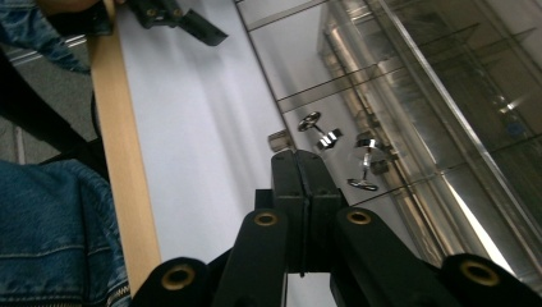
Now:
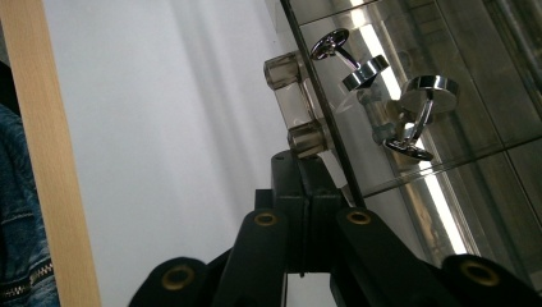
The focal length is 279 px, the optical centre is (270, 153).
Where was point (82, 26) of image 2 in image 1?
[156, 102]
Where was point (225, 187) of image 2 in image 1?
hidden
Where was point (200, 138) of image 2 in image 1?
[243, 177]
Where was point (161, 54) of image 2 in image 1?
[212, 118]
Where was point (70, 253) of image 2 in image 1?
[143, 275]
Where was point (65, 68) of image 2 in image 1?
[144, 132]
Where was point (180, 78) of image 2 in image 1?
[227, 134]
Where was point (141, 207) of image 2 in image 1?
[200, 232]
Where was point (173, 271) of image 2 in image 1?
on the gripper
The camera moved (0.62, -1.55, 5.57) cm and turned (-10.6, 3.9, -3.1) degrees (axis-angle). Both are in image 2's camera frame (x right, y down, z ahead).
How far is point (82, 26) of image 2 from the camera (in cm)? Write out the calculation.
In image 1: (156, 102)
Lens distortion: small
Without the rotation = (156, 102) rotated by (10.6, -3.9, 3.1) degrees = (131, 36)
Parallax in x = 131 − 82 = 49 px
Pixels from centre = 131 − 270 = -139 px
Depth = (focal length × move right − pixels from centre × move ahead) ÷ parallax = (279 × 0.62 − (-139) × 5.57) ÷ 49 = (172.98 − (-774.23)) ÷ 49 = 947.21 ÷ 49 = 19.3 cm
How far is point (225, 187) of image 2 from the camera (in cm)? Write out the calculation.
In image 1: hidden, so can't triangulate
Estimated depth ≈ 17.6 cm
